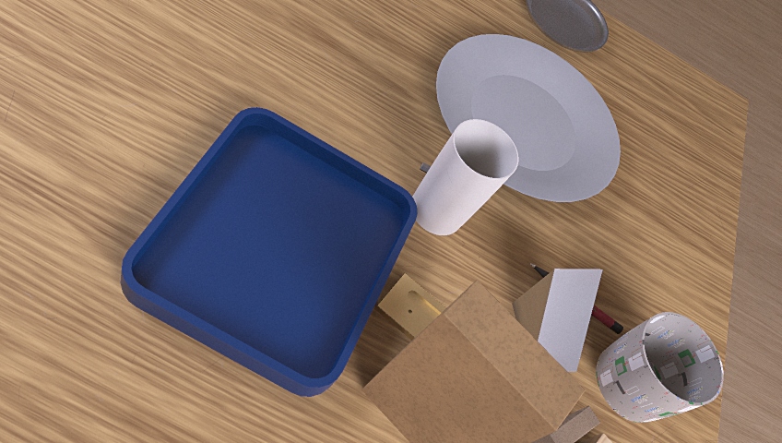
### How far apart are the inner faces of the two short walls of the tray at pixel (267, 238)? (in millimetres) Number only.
234

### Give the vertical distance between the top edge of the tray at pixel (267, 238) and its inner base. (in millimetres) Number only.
21

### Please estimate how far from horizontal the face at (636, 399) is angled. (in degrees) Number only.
87

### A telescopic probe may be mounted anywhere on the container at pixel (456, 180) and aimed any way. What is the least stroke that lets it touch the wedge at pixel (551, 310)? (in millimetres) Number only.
98

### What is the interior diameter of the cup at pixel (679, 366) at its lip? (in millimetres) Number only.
92

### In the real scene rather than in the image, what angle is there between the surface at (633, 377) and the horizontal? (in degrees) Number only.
88

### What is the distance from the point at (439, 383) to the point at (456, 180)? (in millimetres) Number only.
219

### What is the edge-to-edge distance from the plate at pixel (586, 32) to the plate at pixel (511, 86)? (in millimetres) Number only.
39

